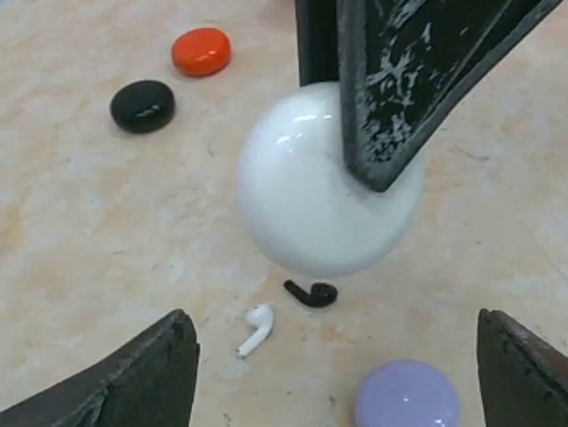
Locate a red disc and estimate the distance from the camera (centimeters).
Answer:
(201, 51), 52.6 centimeters

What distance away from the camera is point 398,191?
155 millimetres

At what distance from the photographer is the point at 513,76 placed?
0.472 meters

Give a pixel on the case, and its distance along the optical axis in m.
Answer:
[329,188], 0.149 m

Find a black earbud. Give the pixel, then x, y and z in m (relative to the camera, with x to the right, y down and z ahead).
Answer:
[311,293], at (0.015, 0.045, 0.360)

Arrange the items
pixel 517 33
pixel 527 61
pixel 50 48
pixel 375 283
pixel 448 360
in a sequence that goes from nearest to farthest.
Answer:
pixel 517 33
pixel 448 360
pixel 375 283
pixel 527 61
pixel 50 48

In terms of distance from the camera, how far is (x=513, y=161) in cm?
41.3

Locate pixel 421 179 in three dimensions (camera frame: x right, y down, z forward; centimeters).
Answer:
(3.5, -0.8, 16.0)

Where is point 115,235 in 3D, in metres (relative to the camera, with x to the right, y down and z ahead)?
(-0.109, 0.015, 0.428)

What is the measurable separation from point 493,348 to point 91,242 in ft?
1.128

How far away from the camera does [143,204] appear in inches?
17.46

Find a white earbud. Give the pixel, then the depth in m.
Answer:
[261,329], 0.351 m

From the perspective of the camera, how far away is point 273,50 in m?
0.545

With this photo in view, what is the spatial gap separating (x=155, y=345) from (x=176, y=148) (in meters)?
0.370

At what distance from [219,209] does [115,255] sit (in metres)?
0.072

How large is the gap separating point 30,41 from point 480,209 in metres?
0.450

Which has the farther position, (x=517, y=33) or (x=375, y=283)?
(x=375, y=283)

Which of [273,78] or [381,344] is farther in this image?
[273,78]

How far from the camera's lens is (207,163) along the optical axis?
0.461 meters

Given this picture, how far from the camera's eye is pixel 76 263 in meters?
0.416

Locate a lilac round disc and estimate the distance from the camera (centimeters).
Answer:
[406, 411], 29.0 centimeters

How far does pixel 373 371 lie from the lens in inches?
12.25

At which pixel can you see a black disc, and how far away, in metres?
(142,104), 0.489 metres
